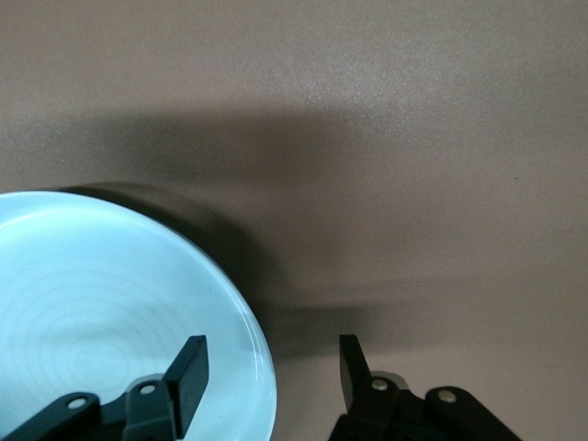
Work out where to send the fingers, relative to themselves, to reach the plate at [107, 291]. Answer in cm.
left 8.1 cm, up 2.5 cm and forward 1.1 cm
